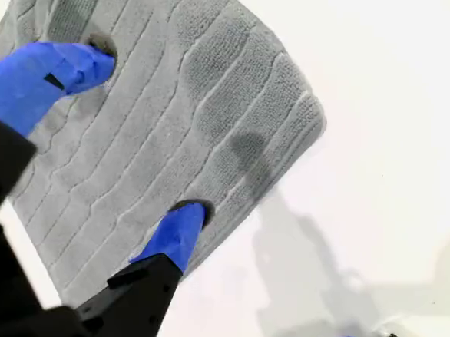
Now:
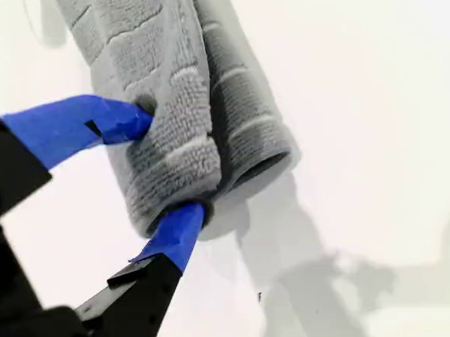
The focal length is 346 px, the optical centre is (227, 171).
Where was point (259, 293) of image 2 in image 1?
out of view
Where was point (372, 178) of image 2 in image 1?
[219, 262]
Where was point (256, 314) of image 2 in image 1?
out of view
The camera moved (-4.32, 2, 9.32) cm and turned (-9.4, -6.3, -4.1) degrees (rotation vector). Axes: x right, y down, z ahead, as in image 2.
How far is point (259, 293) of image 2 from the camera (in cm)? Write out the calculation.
In image 1: out of view, so can't triangulate
Estimated depth ≈ 18.9 cm
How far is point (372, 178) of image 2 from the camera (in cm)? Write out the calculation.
In image 1: (219, 262)
Lens distortion: small
Corrected for the turn = (219, 262) rotated by (9.4, 6.3, 4.1) degrees = (253, 204)
Parallax in x = 253 - 372 = -119 px
Pixels from centre = 253 - 227 = 26 px
Depth = (focal length × move right - pixels from centre × move ahead) / parallax = (346 × (-4.32) - 26 × 9.32) / (-119) = (-1494.72 - 242.32) / (-119) = -1737.04 / (-119) = 14.6 cm
